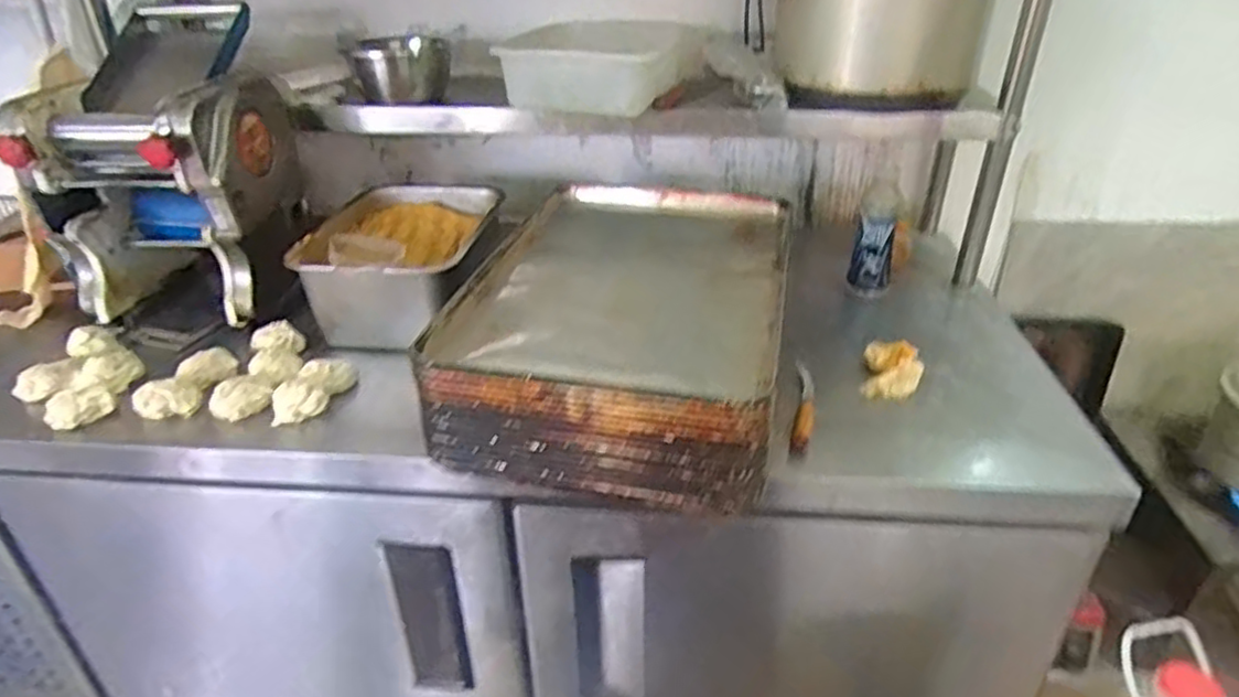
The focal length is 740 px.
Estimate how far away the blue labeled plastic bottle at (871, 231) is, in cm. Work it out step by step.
Edge pixels: (886, 180), (865, 295)
True size ~ 19.4 cm
Size in the image = sqrt((886 - 865)**2 + (295 - 180)**2) = 117 px
Depth = focal length * true size / size in the image = 740 * 19.4 / 117 = 122.7 cm
